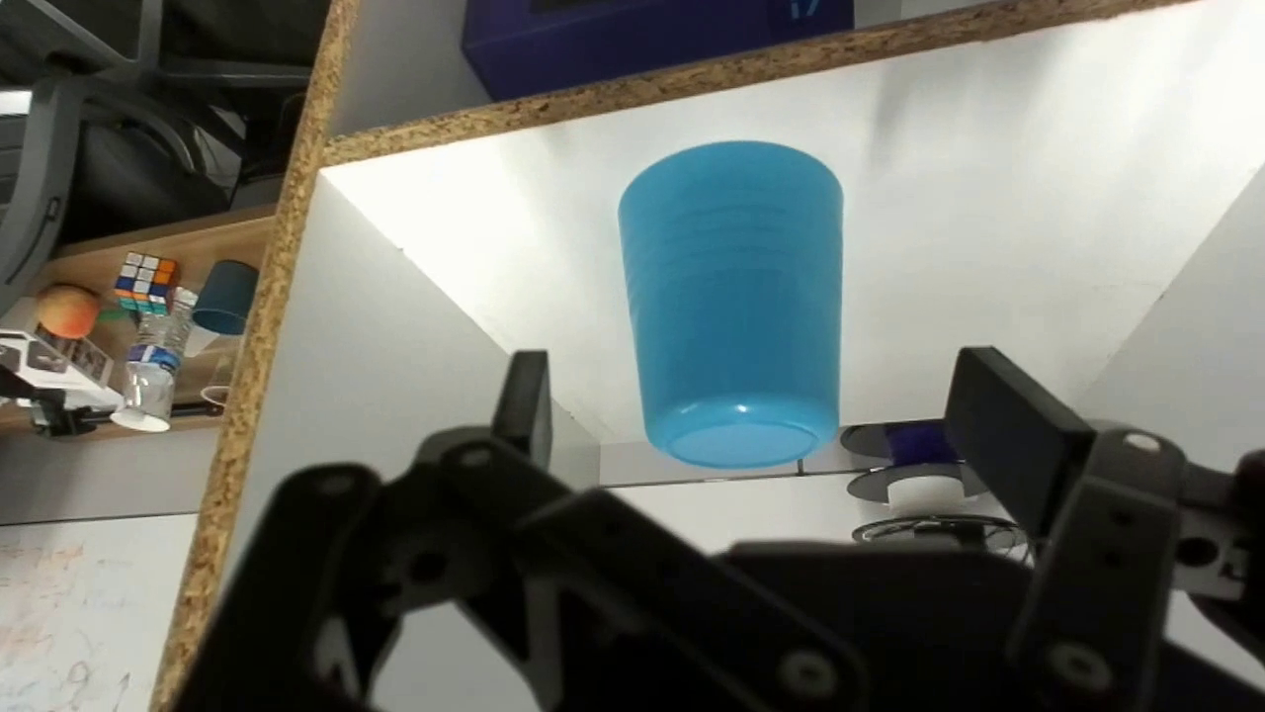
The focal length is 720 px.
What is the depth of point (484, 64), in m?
0.348
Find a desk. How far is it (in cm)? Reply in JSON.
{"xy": [189, 241], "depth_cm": 89.2}
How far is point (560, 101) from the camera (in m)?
0.226
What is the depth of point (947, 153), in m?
0.228
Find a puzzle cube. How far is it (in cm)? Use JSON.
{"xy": [145, 282], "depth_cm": 90.2}
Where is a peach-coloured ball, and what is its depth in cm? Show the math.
Position in the image: (66, 311)
Edge pixels: (68, 285), (68, 339)
Apparent size = 339 - 285 = 54 px
True size ≈ 7.2 cm
Depth = focal length * true size / apparent size = 720 * 7.2 / 54 = 96.0 cm
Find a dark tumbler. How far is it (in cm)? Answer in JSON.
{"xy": [227, 296], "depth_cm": 92.1}
